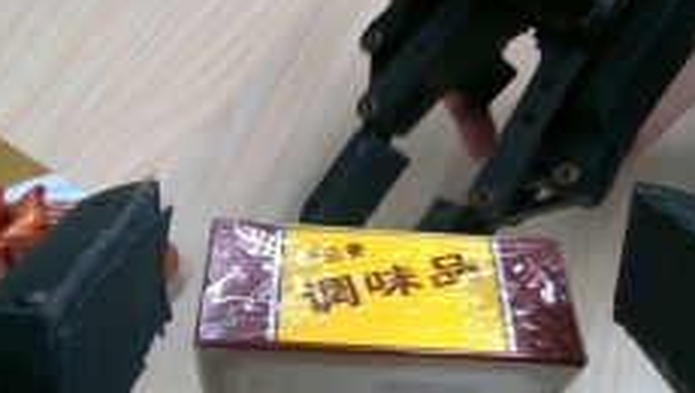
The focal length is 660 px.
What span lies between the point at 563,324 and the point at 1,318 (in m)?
0.07

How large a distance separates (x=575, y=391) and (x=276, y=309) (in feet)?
0.51

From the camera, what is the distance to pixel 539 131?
0.17 meters

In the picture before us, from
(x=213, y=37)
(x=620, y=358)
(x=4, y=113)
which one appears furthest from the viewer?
(x=213, y=37)

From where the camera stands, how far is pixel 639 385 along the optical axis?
229mm

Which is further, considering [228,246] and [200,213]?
[200,213]

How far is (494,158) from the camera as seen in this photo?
175 millimetres

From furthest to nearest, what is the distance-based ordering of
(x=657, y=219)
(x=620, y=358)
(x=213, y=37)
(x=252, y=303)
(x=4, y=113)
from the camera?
1. (x=213, y=37)
2. (x=4, y=113)
3. (x=620, y=358)
4. (x=252, y=303)
5. (x=657, y=219)

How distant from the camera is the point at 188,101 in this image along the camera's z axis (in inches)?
11.63

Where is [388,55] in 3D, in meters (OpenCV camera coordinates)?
(0.013, -0.045, 0.211)

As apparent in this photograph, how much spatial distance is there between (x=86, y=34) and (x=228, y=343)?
10.23 inches

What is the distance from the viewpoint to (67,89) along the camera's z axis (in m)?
0.29

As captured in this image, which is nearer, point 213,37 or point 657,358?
point 657,358

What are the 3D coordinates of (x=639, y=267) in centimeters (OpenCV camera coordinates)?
(4.1, 1.0, 9.3)

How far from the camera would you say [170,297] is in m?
0.23

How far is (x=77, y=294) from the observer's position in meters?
0.07

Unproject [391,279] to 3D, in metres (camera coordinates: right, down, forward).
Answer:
(0.007, 0.014, 0.115)

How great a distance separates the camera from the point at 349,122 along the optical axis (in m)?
0.29

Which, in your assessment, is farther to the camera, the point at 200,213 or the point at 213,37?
the point at 213,37

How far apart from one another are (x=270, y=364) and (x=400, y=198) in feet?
0.55

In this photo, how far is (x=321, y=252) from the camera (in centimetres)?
10.8

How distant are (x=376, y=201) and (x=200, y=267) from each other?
0.08 meters

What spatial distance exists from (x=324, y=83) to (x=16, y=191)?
14.1 centimetres
